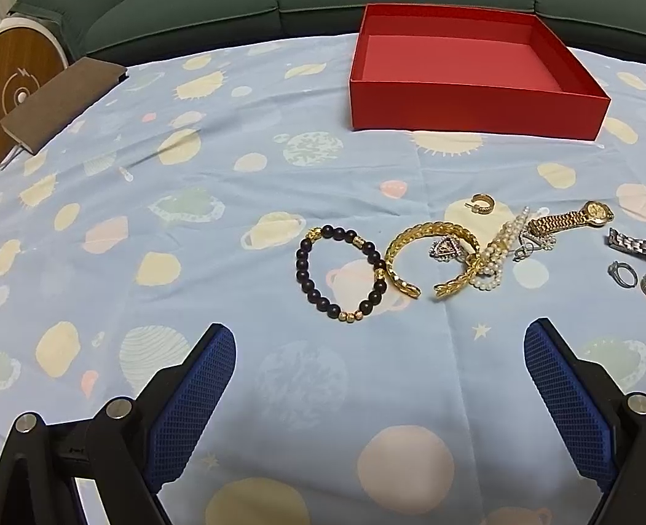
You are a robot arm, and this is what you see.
Q1. what depth is the point at (99, 96) at
A1. about 471 mm

Q2. Between the point at (563, 511) and the point at (441, 231), which is nearer the lens?
A2. the point at (563, 511)

Q3. Determine the distance from the point at (99, 96) to the point at (427, 32).
A3. about 495 mm

